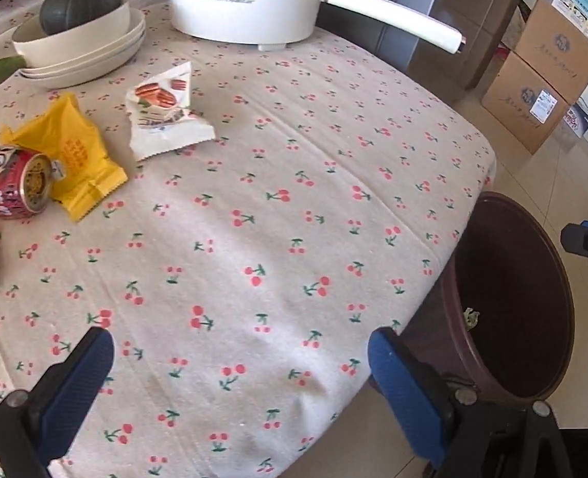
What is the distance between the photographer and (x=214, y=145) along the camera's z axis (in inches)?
9.92

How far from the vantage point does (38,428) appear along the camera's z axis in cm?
4.6

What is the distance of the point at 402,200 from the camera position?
0.261 meters

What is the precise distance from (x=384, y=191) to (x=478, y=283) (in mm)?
333

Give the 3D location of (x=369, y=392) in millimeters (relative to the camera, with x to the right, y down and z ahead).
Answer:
(137, 257, 484)

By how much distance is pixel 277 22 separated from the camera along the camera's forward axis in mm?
332

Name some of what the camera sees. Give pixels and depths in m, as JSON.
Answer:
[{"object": "tablecloth", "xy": [253, 207], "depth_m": 0.225}, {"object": "red can", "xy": [3, 182], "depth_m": 0.153}]

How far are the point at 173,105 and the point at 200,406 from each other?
0.244 m

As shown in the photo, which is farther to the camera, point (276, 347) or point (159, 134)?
point (159, 134)

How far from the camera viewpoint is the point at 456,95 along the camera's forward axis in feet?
3.087

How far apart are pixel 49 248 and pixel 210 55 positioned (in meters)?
0.294

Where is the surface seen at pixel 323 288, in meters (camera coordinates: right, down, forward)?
(0.019, 0.031, 0.202)

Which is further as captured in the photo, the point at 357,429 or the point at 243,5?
the point at 357,429

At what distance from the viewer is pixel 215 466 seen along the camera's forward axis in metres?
0.140

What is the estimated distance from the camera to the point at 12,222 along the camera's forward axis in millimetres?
180

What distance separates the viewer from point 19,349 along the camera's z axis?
0.141m

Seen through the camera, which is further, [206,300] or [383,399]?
[383,399]

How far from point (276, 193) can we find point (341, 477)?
463 millimetres
